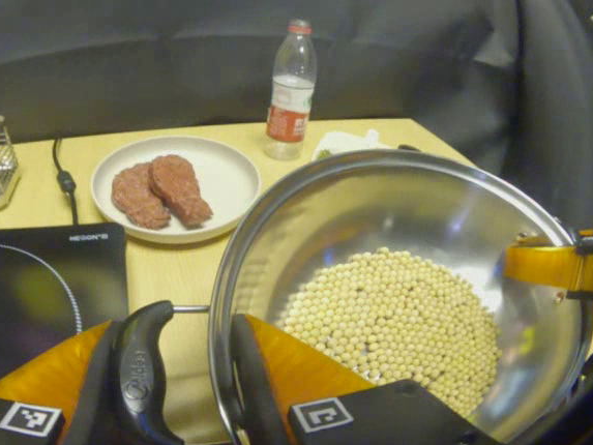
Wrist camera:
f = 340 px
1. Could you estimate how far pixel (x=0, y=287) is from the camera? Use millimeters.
Roughly 177 mm from the viewpoint.
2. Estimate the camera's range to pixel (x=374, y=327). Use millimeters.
I'd say 222 mm.
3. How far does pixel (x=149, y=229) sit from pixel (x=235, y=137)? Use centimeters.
Around 29.2 cm.
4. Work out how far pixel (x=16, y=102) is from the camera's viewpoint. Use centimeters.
Estimated at 34.8 cm.
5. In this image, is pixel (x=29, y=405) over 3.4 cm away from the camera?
yes
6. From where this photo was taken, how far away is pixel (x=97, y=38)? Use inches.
Somewhere near 14.1 in.
